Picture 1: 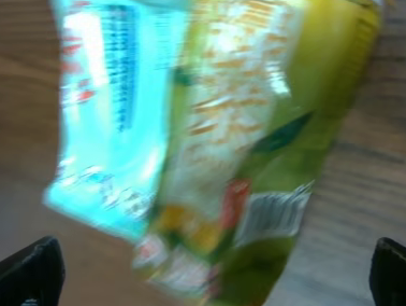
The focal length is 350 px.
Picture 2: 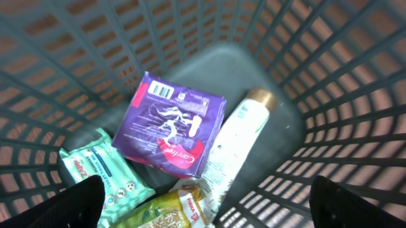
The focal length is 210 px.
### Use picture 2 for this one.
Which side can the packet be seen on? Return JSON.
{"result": "left"}

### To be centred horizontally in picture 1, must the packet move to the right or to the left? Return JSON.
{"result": "left"}

